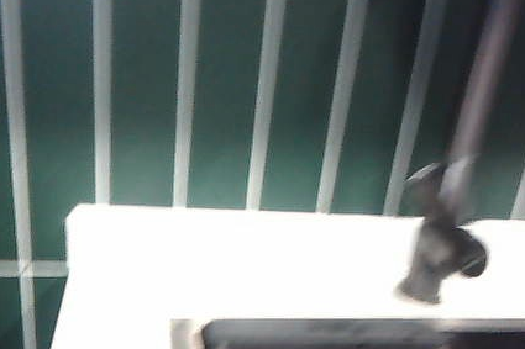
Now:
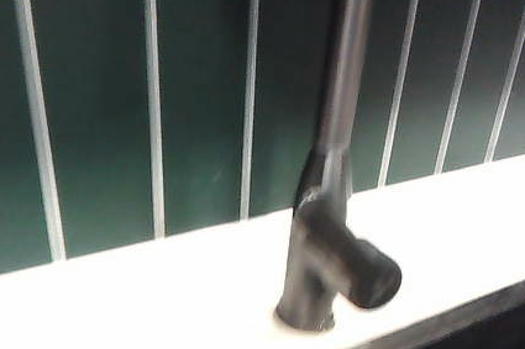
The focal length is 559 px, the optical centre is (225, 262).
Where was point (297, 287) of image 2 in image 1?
[414, 267]
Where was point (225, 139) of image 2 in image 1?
[383, 153]
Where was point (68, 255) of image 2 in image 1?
[261, 208]
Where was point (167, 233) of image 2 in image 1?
[329, 212]
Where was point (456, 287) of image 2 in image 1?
out of view
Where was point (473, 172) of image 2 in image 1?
out of view
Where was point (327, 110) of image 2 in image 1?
[455, 132]
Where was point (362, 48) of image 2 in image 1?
[486, 92]
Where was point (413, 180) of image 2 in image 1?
out of view
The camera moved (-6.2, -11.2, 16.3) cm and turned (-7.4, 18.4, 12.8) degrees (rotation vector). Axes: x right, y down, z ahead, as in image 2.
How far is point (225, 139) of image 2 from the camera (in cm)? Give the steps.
Match in image 1: (383, 153)
Lens distortion: small
With the camera's turn undone = (383, 153) rotated by (7.4, -18.4, -12.8) degrees = (167, 67)
Parallax in y = 67 − 139 = -72 px
Pixels from centre = 67 − 262 = -195 px
Depth = (focal length × move down − pixels from centre × move ahead) / parallax = (559 × (-11.2) − (-195) × 16.3) / (-72) = (-6260.8 − (-3178.5)) / (-72) = -3082.3 / (-72) = 42.8 cm
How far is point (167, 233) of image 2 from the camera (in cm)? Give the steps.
Match in image 1: (329, 212)
Lens distortion: small
With the camera's turn undone = (329, 212) rotated by (7.4, -18.4, -12.8) degrees = (127, 136)
Parallax in y = 136 − 233 = -97 px
Pixels from centre = 136 − 262 = -126 px
Depth = (focal length × move down − pixels from centre × move ahead) / parallax = (559 × (-11.2) − (-126) × 16.3) / (-97) = (-6260.8 − (-2053.8)) / (-97) = -4207 / (-97) = 43.4 cm
